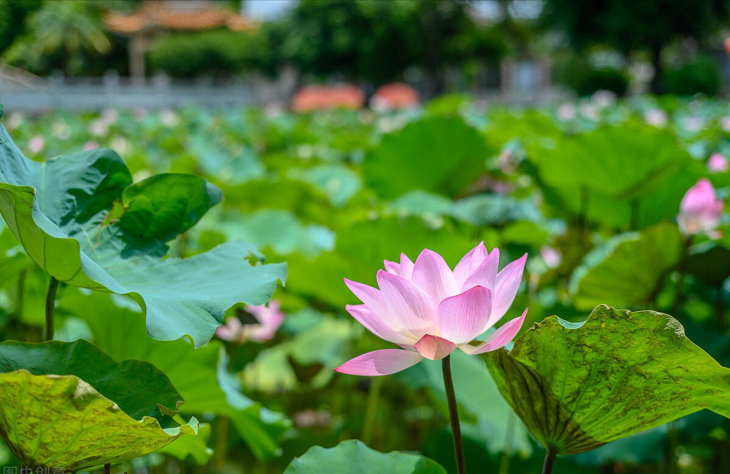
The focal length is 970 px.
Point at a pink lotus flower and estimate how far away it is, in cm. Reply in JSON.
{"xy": [434, 309], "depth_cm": 104.3}
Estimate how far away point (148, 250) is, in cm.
121.3
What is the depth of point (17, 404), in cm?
98.7
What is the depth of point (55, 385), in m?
0.97
